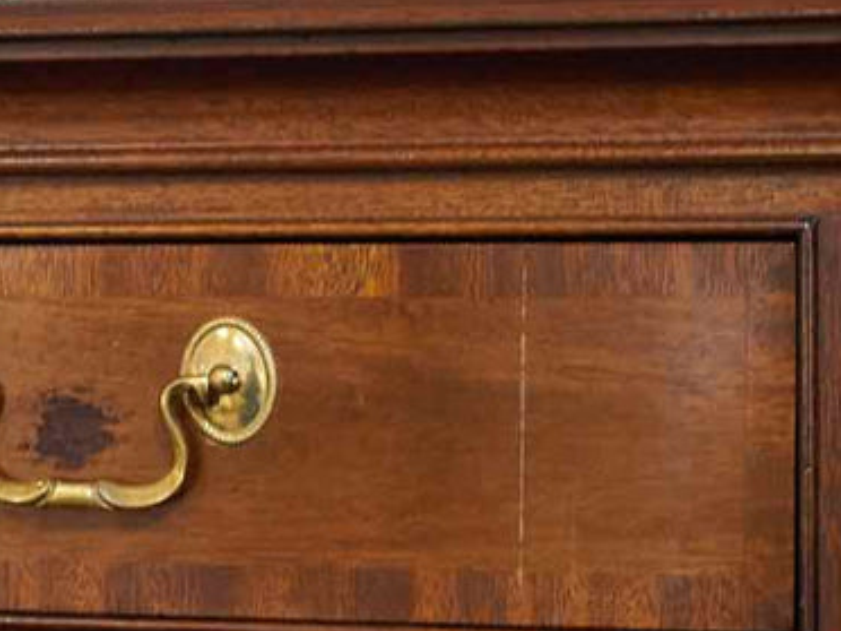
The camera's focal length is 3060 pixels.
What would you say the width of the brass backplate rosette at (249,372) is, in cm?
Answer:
approximately 2.9 cm
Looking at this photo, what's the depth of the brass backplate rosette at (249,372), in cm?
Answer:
approximately 96.0 cm
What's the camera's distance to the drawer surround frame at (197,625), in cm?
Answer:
approximately 96.4 cm
